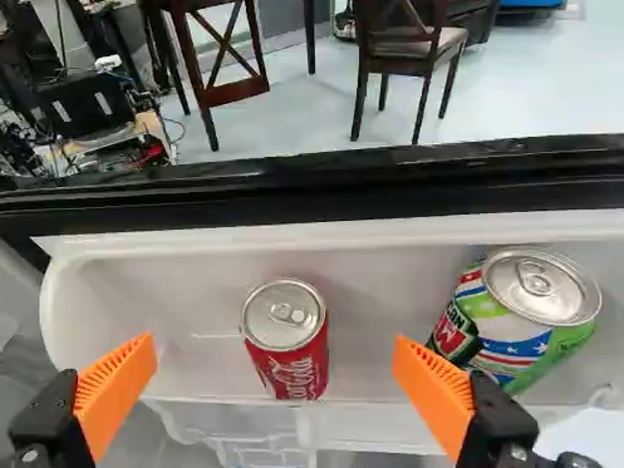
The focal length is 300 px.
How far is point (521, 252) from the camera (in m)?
0.171
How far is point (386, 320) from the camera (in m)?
0.246
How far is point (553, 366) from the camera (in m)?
0.164
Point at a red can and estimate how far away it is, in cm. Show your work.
Location: (288, 354)
Opposite edges: (245, 339), (327, 339)
Apparent span = 327 - 245 = 82 px
Real span: about 4.9 cm
Distance = focal length * real span / apparent span = 300 * 4.9 / 82 = 17.9 cm
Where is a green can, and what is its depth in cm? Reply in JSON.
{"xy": [526, 325], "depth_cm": 14.7}
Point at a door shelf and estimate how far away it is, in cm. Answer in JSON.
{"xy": [180, 244], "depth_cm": 18.6}
